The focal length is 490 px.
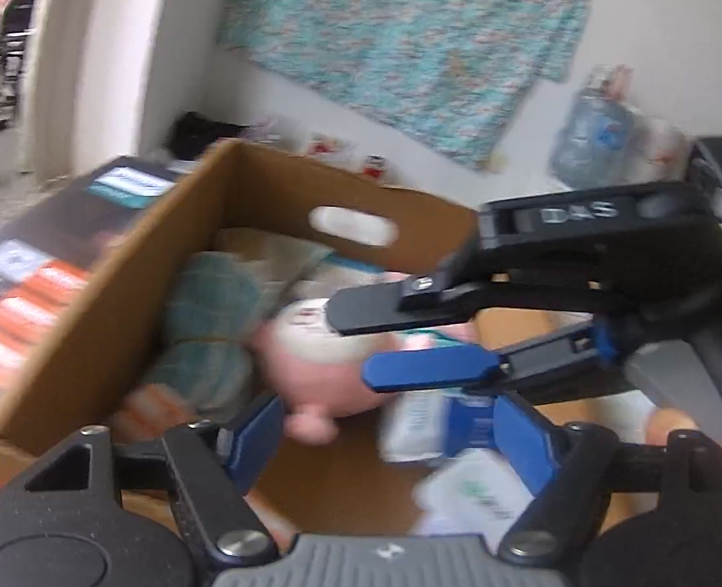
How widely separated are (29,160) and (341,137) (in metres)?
1.223

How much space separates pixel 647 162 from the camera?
1656 mm

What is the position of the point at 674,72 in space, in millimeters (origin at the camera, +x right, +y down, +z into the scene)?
(1258, -899, 1539)

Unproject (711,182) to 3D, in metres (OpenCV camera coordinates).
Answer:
(0.138, -0.044, 0.155)

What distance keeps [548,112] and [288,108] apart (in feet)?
3.407

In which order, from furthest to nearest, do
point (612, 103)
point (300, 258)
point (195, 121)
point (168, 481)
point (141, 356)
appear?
point (195, 121), point (612, 103), point (300, 258), point (141, 356), point (168, 481)

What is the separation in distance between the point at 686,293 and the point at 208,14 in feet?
6.488

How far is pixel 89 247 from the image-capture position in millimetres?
486

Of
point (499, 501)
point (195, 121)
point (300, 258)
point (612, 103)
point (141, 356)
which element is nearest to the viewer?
point (499, 501)

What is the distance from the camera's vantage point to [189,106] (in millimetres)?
1822

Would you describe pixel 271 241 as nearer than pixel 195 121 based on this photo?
Yes

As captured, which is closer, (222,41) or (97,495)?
(97,495)

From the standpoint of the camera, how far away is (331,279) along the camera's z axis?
1.484ft

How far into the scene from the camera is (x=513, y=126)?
1777 mm

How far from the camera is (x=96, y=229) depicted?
515 mm

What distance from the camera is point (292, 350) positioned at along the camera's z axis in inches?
12.41

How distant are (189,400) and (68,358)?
99 millimetres

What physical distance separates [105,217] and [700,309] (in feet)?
1.947

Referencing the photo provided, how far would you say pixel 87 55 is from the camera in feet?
4.643

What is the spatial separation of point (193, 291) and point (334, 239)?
18.6cm

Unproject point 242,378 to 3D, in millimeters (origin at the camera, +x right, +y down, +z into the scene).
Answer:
(-76, 54, 303)

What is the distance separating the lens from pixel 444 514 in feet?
0.751
